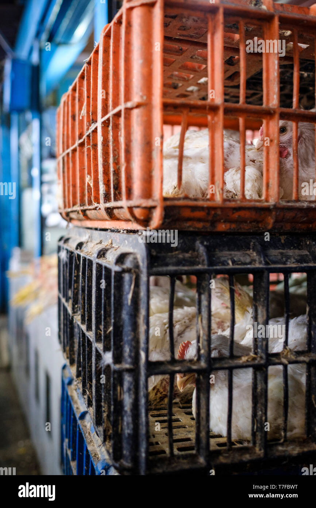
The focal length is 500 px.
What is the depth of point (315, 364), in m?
0.717
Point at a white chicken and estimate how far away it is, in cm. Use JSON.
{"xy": [245, 394], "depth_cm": 73.0}
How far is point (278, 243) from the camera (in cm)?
71.5
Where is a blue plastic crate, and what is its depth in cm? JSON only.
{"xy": [79, 435], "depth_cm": 88.7}
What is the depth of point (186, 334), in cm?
95.8
